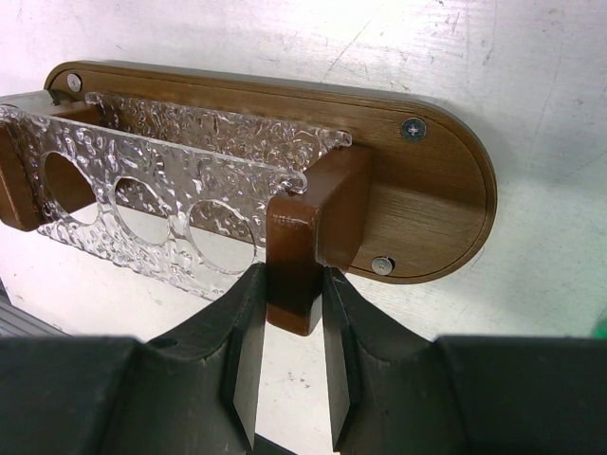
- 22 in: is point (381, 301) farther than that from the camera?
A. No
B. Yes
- A. No
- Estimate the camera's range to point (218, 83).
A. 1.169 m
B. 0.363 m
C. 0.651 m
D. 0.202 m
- D. 0.202 m
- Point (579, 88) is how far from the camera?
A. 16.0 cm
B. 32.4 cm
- A. 16.0 cm
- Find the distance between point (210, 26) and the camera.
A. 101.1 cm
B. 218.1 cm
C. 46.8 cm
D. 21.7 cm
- D. 21.7 cm
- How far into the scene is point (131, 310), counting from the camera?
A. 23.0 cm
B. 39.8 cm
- B. 39.8 cm
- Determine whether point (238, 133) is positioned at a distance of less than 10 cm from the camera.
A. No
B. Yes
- A. No
